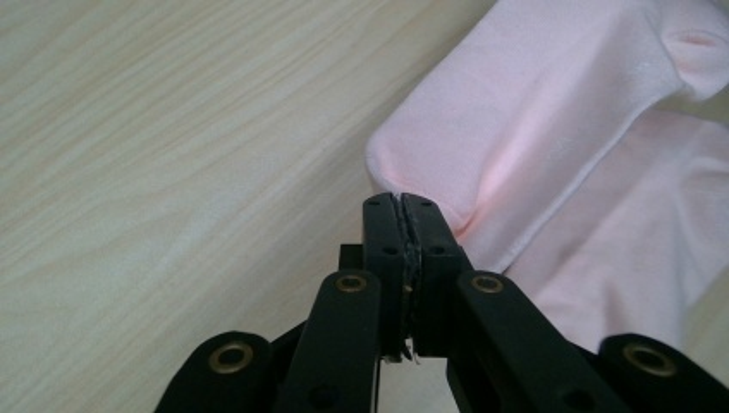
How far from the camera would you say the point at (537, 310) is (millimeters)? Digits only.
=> 65
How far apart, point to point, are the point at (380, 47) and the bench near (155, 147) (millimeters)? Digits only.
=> 126
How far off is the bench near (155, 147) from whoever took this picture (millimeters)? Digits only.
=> 175
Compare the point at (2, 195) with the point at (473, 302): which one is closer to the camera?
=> point at (473, 302)
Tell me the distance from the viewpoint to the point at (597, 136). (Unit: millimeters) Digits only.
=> 154
